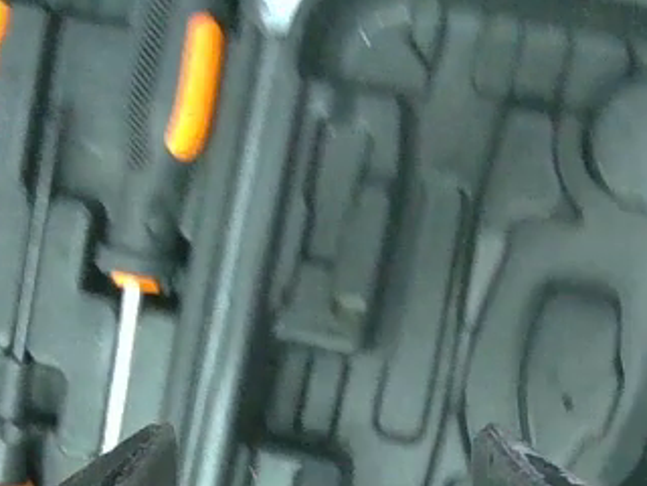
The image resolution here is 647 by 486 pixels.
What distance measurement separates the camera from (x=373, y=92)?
0.776 feet

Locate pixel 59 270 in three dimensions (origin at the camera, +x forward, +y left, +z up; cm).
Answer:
(24.6, 8.2, -0.9)

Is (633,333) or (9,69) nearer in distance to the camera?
(633,333)

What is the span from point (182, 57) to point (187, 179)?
3.4 centimetres

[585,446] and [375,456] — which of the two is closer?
[585,446]

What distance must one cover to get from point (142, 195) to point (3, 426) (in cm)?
8.7

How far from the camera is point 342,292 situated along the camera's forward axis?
23.0 centimetres

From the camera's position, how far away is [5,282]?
0.249 m

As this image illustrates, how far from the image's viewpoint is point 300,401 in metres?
0.244

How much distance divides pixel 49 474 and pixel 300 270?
0.362ft

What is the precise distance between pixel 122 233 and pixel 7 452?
0.081m

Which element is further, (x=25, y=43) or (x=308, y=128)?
(x=25, y=43)

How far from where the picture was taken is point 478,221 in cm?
23.3

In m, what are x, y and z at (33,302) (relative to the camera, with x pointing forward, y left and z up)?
(0.248, 0.091, -0.019)

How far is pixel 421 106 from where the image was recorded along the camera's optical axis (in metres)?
0.239

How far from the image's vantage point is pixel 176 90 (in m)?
0.231

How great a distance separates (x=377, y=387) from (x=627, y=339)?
0.246ft

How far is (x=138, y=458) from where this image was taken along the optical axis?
0.119m

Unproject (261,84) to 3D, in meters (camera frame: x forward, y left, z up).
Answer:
(0.231, 0.017, 0.044)

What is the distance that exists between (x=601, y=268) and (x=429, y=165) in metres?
0.058

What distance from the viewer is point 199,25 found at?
230 millimetres
